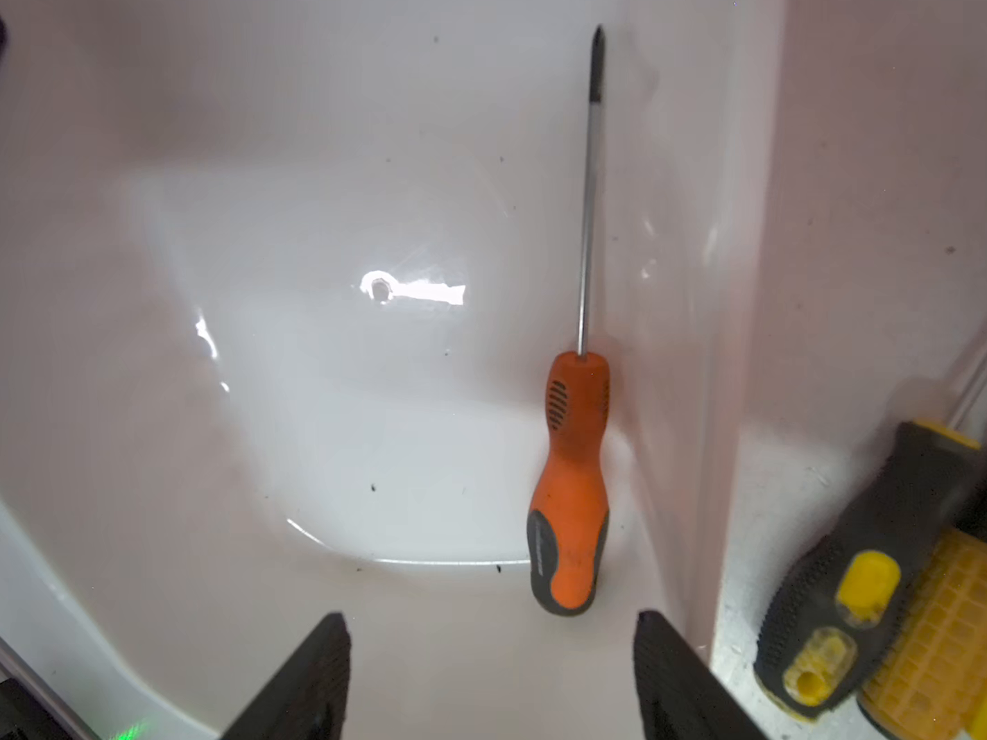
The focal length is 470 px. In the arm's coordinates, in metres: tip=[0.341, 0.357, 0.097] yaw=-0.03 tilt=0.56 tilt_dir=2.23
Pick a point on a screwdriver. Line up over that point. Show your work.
Screwdriver: pixel (567, 509)
Going straight down, the gripper lands at: (568, 541)
Error right in the image ≈ 0.000 m
Error up in the image ≈ 0.010 m
Image right, in the arm's axes = (cos(yaw), sin(yaw)) = (cos(-0.03), sin(-0.03)) = (1.000, -0.030)
Image up, in the arm's axes = (-sin(yaw), cos(yaw)) = (0.030, 1.000)
Move = error right · image right + error up · image up = 0.000 · (1.000, -0.030) + 0.010 · (0.030, 1.000) = (0.000, 0.010) m
New position = tip + move = (0.341, 0.357) + (0.000, 0.010) = (0.341, 0.367) m
Distance to move = √(0.000² + 0.010²) = 0.010 m
Lined up before moving (within 0.02 m)? 0.010 < 0.02, so yes
